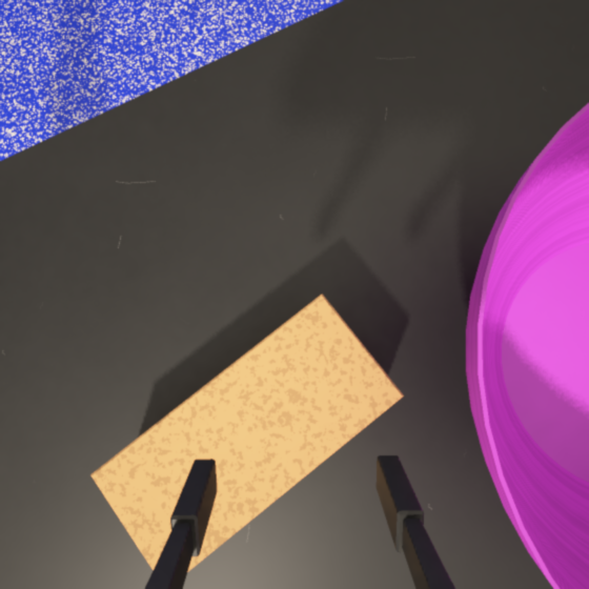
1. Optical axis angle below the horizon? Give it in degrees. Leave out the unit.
82
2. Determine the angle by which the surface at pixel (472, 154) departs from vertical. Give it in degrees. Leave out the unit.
90
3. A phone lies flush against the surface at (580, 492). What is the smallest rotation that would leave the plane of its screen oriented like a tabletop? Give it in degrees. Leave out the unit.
48
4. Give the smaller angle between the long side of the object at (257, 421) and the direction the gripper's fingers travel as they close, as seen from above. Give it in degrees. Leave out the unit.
37
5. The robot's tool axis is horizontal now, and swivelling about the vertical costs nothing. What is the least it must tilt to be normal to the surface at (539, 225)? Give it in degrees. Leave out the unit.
37
